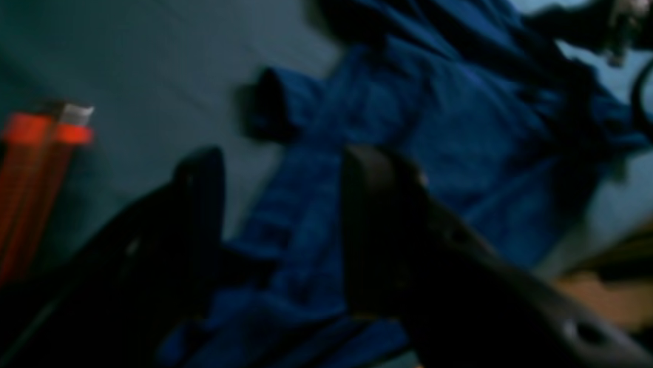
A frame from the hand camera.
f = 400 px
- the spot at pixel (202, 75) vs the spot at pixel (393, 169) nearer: The spot at pixel (393, 169)
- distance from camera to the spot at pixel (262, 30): 32.6 centimeters
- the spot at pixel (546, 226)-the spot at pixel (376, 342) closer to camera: The spot at pixel (376, 342)
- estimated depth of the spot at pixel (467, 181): 37.2 centimeters
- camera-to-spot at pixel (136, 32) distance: 27.2 centimeters
